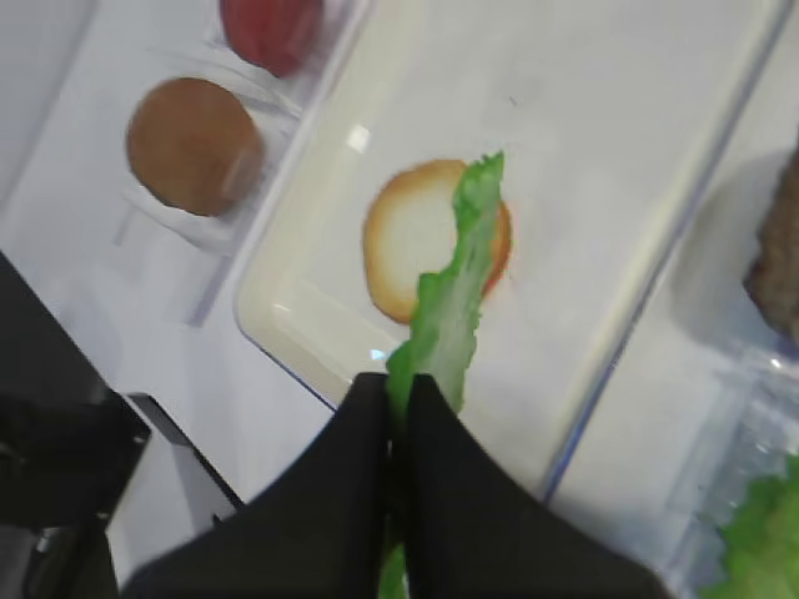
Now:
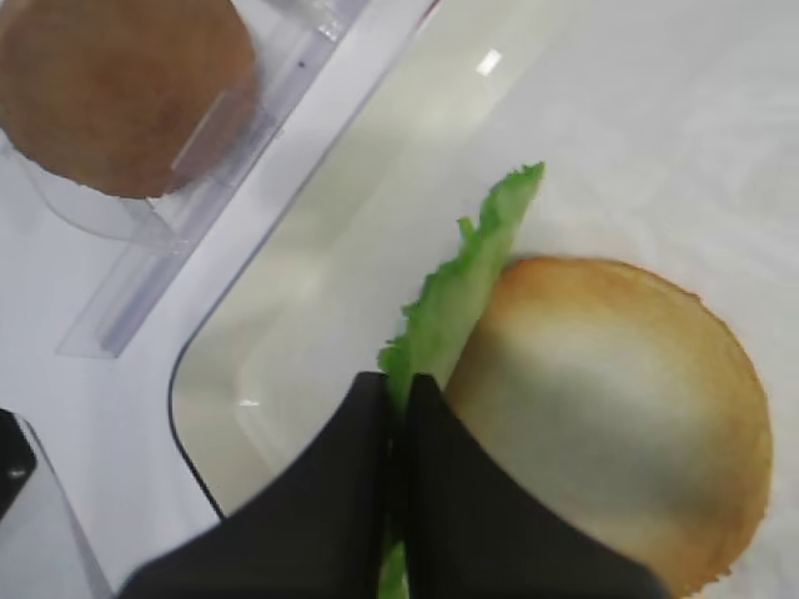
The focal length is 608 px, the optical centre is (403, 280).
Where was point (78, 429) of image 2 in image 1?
[180, 379]
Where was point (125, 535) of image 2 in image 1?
[216, 422]
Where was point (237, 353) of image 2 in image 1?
[269, 284]
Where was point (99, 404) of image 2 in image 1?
[192, 357]
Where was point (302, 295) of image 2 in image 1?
[299, 241]
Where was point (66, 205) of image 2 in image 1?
[160, 257]
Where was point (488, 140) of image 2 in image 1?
[376, 132]
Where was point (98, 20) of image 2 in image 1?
[180, 118]
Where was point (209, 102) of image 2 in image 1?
[237, 157]
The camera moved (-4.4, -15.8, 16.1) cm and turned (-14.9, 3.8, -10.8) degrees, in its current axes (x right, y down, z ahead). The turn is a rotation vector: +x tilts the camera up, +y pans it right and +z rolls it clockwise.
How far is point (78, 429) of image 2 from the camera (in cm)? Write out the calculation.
In image 1: (180, 379)
Lens distortion: small
Without the rotation = (180, 379) rotated by (14.9, -3.8, 10.8) degrees = (133, 172)
Shift in y = 172 - 429 = -257 px
Pixels from centre = 172 - 280 = -108 px
Depth = (focal length * move down - pixels from centre * move ahead) / shift = (608 * (-15.8) - (-108) * 16.1) / (-257) = (-9606.4 - (-1738.8)) / (-257) = -7867.6 / (-257) = 30.6 cm
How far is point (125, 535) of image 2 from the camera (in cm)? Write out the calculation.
In image 1: (216, 422)
Lens distortion: small
Without the rotation = (216, 422) rotated by (14.9, -3.8, 10.8) degrees = (166, 222)
Shift in y = 222 - 535 = -313 px
Pixels from centre = 222 - 280 = -58 px
Depth = (focal length * move down - pixels from centre * move ahead) / shift = (608 * (-15.8) - (-58) * 16.1) / (-313) = (-9606.4 - (-933.8)) / (-313) = -8672.6 / (-313) = 27.7 cm
